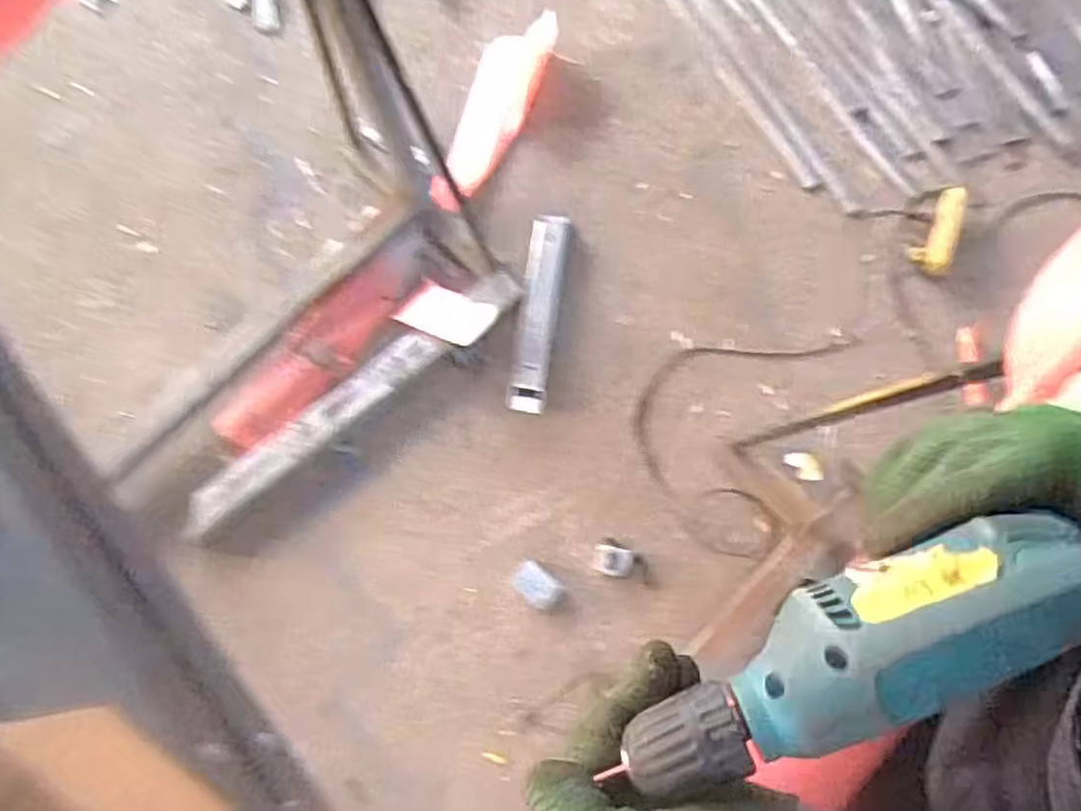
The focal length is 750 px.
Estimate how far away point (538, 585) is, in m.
1.34
